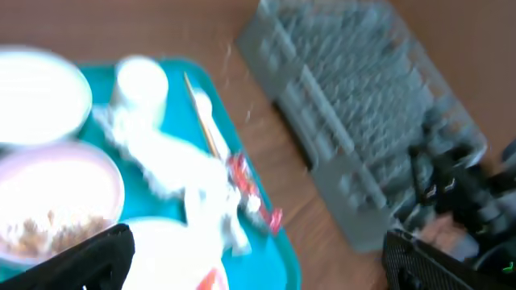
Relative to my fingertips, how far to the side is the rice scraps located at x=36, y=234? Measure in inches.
8.4 inches left, more or less.
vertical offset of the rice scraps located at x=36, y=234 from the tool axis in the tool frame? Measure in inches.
You'd move 4.5 inches down.
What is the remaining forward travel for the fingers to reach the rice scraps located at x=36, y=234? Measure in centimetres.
11.5 centimetres along the approach axis.
